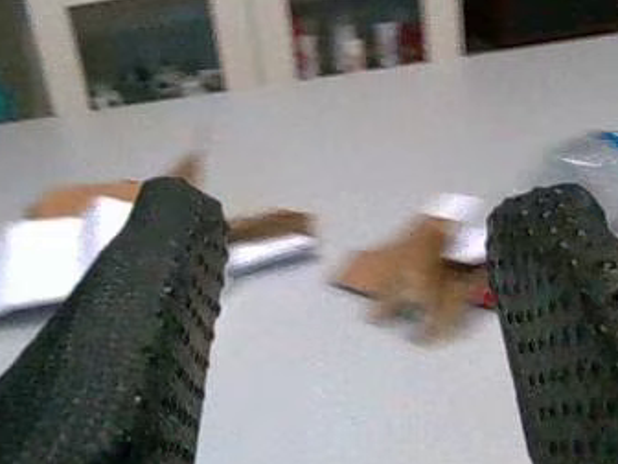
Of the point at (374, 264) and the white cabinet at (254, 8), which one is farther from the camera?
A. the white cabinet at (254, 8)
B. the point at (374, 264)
A
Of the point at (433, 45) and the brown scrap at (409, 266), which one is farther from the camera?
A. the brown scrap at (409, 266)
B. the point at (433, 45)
B
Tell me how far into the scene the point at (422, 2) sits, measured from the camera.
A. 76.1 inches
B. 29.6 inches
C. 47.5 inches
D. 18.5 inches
C
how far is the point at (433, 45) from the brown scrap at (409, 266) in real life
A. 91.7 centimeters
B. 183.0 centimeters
A
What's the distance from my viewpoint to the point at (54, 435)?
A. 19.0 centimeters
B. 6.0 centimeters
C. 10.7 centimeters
B
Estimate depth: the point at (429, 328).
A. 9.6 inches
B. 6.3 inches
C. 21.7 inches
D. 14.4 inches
D
